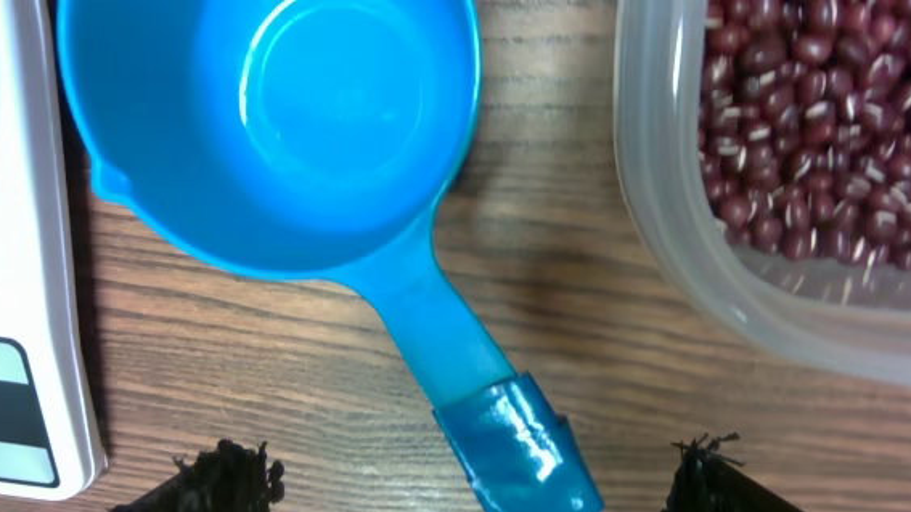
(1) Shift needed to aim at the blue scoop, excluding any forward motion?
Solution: left: 0.056 m; up: 0.055 m
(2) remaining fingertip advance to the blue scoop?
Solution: roughly 0.081 m
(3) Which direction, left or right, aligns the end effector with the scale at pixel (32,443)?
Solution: left
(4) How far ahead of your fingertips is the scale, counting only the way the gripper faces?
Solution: roughly 0.056 m
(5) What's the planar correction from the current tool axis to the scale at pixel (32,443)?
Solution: left: 0.140 m; down: 0.043 m
